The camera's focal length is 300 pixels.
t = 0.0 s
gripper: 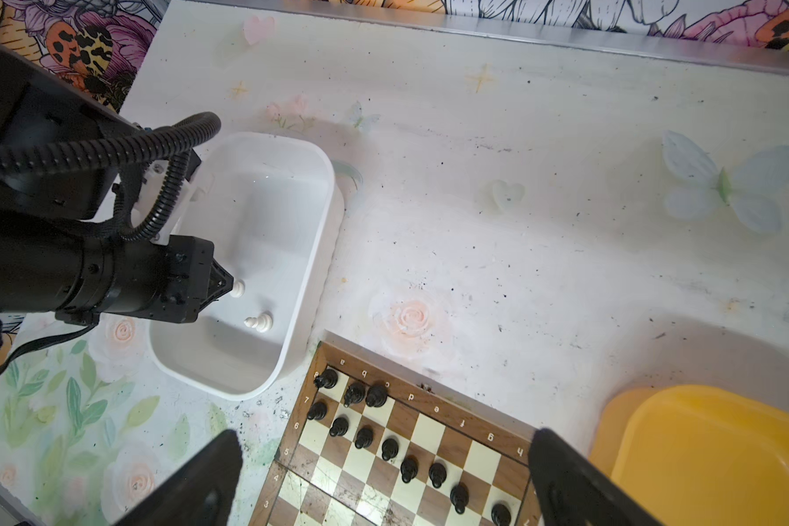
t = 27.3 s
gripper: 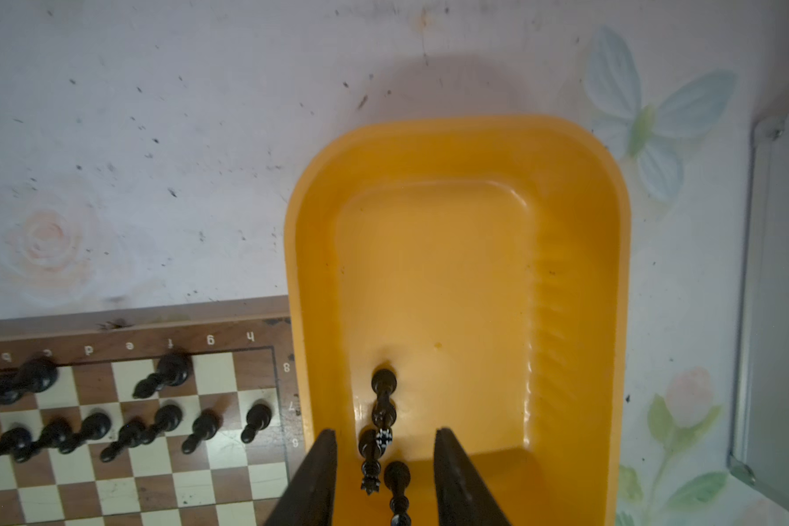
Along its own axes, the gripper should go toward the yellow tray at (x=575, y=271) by 11.2cm to the right and 1.2cm up.
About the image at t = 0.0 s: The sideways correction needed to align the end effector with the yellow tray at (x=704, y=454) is 26.1cm to the right.
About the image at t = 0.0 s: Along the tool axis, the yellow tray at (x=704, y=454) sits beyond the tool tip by 8.9cm.
